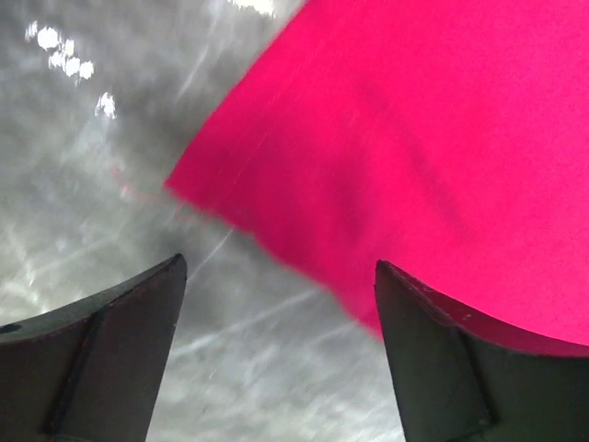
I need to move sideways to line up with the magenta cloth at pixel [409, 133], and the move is 0.05 m right.
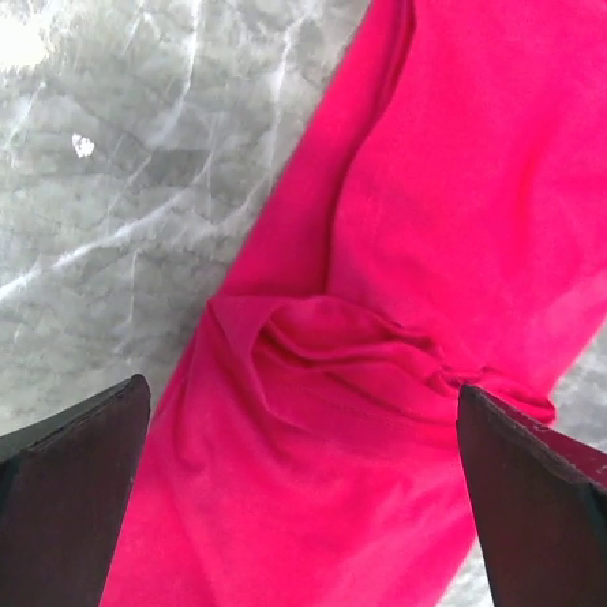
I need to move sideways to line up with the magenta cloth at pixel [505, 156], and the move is 0.08 m right.
